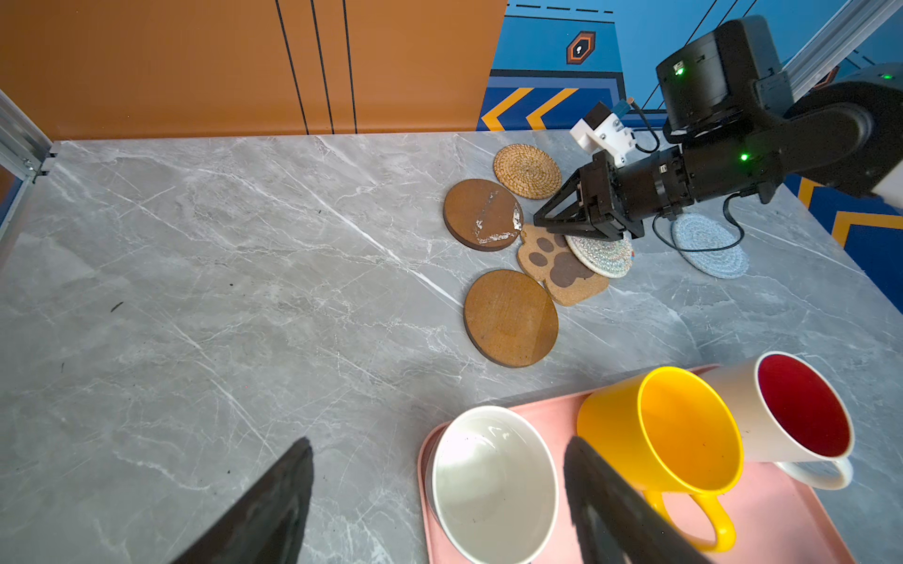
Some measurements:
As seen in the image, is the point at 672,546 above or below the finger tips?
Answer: Below
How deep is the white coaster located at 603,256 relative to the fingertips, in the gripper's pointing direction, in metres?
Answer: 0.316
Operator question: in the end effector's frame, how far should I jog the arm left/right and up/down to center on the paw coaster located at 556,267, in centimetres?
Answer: 15.3 right, then 8.3 down
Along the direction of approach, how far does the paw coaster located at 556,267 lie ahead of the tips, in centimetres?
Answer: 30.3
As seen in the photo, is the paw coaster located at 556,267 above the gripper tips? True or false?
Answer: True
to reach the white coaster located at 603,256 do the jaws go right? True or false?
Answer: True
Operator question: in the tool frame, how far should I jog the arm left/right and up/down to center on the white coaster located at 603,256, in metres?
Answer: 0.218 right, then 0.076 down
